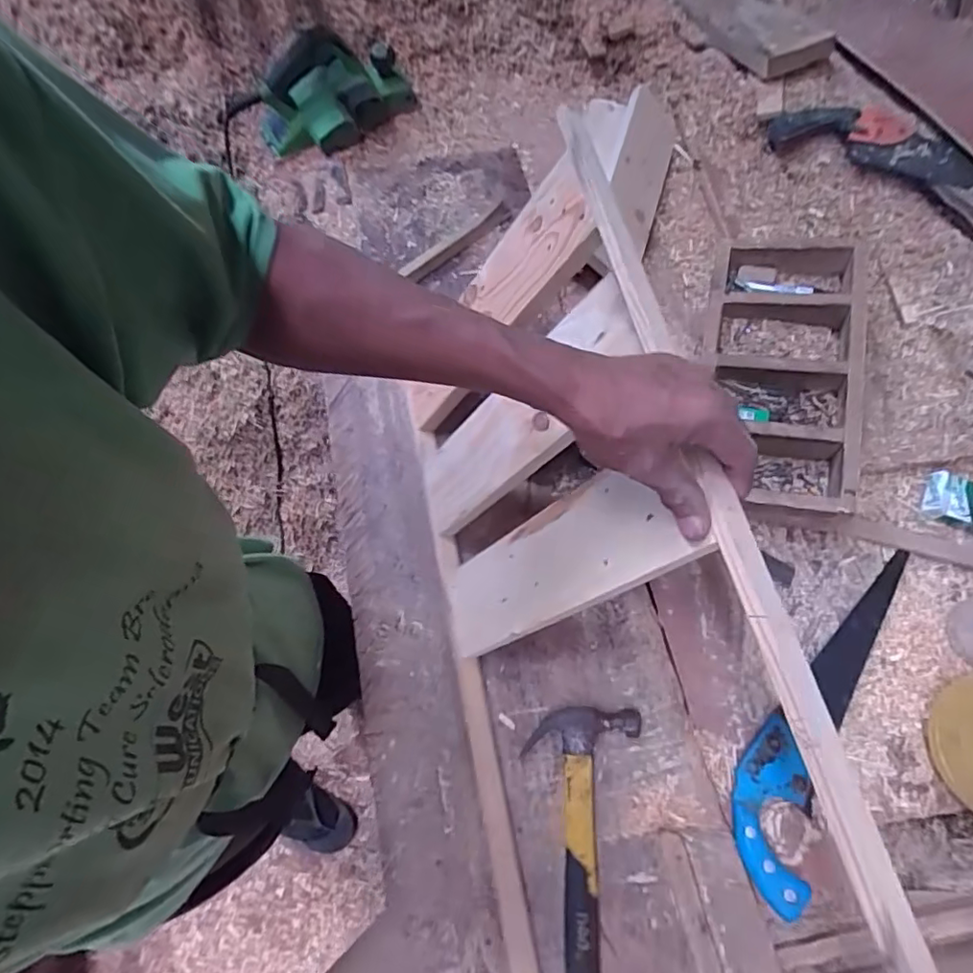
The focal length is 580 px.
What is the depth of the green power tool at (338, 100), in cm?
89.2
